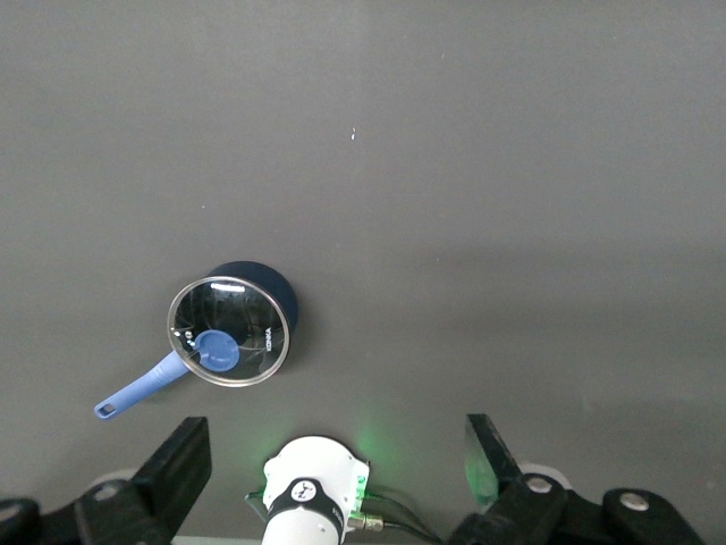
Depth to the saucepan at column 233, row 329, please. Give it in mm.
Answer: About 595 mm
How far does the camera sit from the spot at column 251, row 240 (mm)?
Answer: About 649 mm
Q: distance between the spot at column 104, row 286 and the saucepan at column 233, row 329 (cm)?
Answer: About 25.7 cm
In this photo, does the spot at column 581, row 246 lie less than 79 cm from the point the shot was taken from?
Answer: Yes
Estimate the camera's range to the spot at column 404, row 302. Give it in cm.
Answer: About 67.2 cm
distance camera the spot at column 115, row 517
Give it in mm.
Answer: About 94 mm
